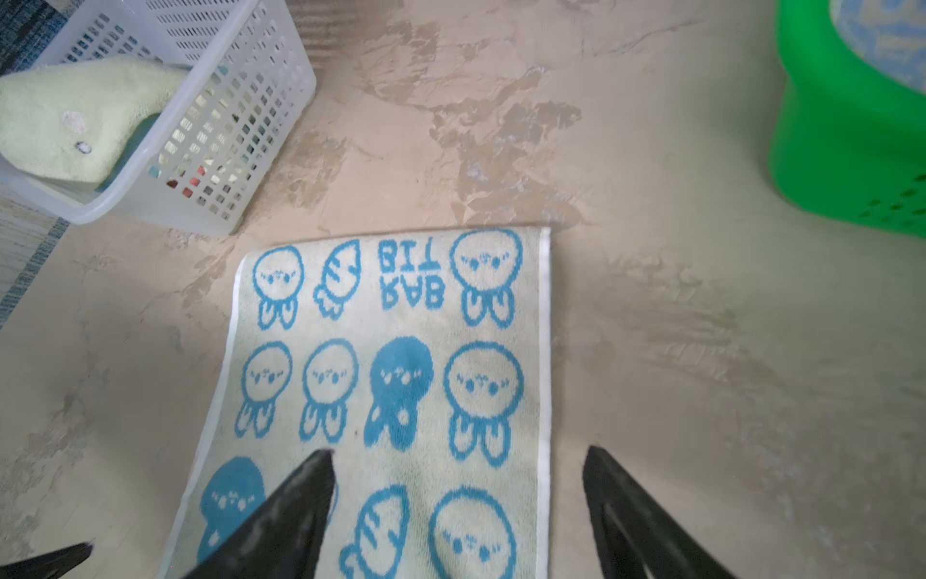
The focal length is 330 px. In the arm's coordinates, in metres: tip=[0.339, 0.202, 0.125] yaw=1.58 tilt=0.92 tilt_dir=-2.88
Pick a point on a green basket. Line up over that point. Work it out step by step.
Green basket: pixel (821, 151)
Where the gripper would land: (512, 454)
Gap right in the image ≈ 0.156 m
Gap up in the image ≈ 0.117 m
Image right, in the arm's axes = (cos(yaw), sin(yaw)) = (cos(1.58), sin(1.58)) = (-0.009, 1.000)
Image up, in the arm's axes = (-sin(yaw), cos(yaw)) = (-1.000, -0.009)
Move = gap right · image right + gap up · image up = 0.156 · (-0.009, 1.000) + 0.117 · (-1.000, -0.009) = (-0.118, 0.155) m
Goal = tip + move = (0.339, 0.202) + (-0.118, 0.155) = (0.221, 0.357) m
Distance to move = √((-0.118)² + 0.155²) = 0.195 m
Lined up before moving (within 0.02 m)? 0.195 ≥ 0.02, so no
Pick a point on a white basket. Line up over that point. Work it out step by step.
White basket: pixel (191, 175)
Where the gripper would land: (512, 454)
Gap right in the image ≈ -0.237 m
Gap up in the image ≈ 0.193 m
Image right, in the arm's axes = (cos(yaw), sin(yaw)) = (cos(1.58), sin(1.58)) = (-0.009, 1.000)
Image up, in the arm's axes = (-sin(yaw), cos(yaw)) = (-1.000, -0.009)
Move = gap right · image right + gap up · image up = -0.237 · (-0.009, 1.000) + 0.193 · (-1.000, -0.009) = (-0.191, -0.239) m
Goal = tip + move = (0.339, 0.202) + (-0.191, -0.239) = (0.148, -0.037) m
Distance to move = √((-0.191)² + (-0.239)²) = 0.306 m
Lined up before moving (within 0.02 m)? 0.306 ≥ 0.02, so no
